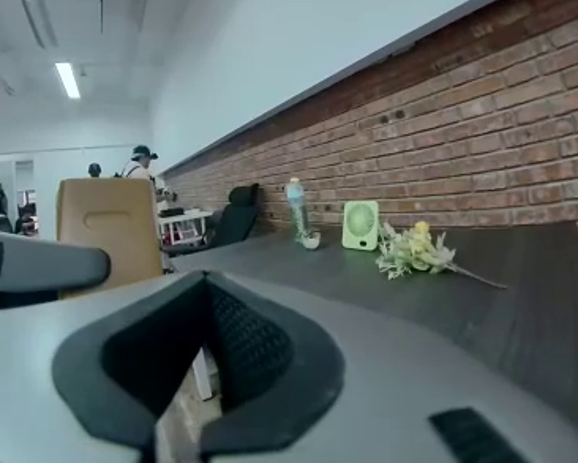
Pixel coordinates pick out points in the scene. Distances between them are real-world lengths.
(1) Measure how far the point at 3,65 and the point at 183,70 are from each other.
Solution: Approximately 3.39 meters.
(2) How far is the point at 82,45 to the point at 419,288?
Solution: Approximately 3.36 meters.
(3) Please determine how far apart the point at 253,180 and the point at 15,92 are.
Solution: Approximately 5.32 meters.
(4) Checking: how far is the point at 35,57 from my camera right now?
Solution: Approximately 1.57 meters.
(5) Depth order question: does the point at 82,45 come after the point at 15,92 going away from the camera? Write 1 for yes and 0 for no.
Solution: 0
